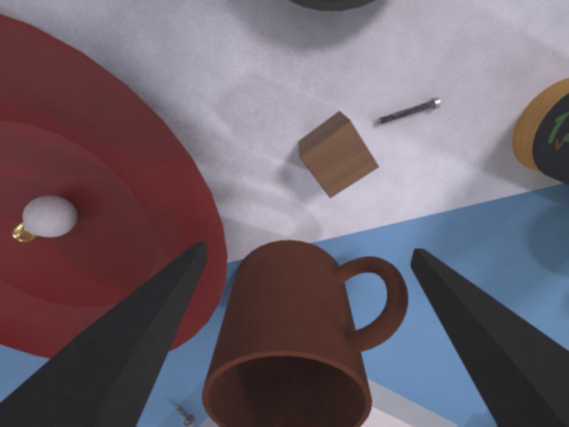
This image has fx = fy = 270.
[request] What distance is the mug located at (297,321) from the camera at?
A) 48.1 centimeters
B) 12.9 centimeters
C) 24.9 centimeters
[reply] B)
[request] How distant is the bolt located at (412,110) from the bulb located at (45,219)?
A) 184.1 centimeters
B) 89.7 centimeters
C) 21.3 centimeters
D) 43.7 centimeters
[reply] C)
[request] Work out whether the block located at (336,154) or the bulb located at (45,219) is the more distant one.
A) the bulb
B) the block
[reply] A)
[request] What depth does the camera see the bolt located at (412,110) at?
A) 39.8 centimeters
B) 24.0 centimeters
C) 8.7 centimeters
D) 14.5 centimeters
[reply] D)
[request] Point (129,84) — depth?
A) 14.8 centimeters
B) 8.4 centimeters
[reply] A)
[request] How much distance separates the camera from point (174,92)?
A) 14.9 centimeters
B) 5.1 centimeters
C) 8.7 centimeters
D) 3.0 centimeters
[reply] A)
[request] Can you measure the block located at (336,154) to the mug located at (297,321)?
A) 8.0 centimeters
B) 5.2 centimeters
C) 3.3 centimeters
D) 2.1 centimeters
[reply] A)
